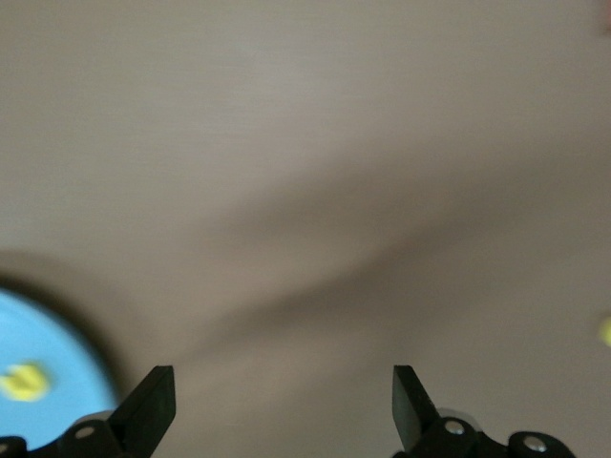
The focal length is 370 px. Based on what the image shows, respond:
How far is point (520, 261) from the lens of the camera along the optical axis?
0.238 meters

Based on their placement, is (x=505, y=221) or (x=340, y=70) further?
(x=505, y=221)

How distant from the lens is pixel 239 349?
0.253 m

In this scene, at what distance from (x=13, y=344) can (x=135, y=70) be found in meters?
0.198

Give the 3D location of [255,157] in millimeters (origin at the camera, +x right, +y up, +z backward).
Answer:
(-32, 45, -223)

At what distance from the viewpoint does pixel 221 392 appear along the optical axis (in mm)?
261

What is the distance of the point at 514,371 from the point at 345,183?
179 mm

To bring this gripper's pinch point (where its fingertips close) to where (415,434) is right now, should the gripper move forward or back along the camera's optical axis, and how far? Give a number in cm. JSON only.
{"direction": "back", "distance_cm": 4.8}

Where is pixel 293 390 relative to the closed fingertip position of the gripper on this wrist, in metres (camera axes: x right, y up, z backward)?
(0.000, -0.049, -0.096)

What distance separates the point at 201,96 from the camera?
0.214 meters

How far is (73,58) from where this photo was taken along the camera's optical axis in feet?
0.686

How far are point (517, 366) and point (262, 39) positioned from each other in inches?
10.67

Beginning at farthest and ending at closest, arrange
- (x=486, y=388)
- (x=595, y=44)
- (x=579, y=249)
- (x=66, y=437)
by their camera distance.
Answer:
(x=486, y=388)
(x=579, y=249)
(x=595, y=44)
(x=66, y=437)

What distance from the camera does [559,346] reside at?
253mm

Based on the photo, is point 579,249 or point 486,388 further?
point 486,388

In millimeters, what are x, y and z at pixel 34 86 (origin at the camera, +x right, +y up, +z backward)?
(-159, 85, -213)

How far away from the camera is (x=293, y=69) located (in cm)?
21.1

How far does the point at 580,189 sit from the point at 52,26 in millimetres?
326

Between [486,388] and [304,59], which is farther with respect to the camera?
[486,388]

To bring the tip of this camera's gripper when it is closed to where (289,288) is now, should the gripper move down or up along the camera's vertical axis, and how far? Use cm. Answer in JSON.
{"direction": "up", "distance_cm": 2.6}

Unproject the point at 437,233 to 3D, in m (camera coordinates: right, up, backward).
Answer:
(0.082, 0.000, -0.234)

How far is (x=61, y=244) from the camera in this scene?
0.235 m

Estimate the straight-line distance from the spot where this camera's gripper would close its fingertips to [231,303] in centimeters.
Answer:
9.1

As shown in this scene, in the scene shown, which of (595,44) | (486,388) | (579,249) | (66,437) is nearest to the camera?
(66,437)

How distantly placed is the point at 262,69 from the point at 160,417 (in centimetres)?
18.1

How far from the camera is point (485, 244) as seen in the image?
0.236m

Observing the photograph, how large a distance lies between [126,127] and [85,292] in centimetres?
11.2
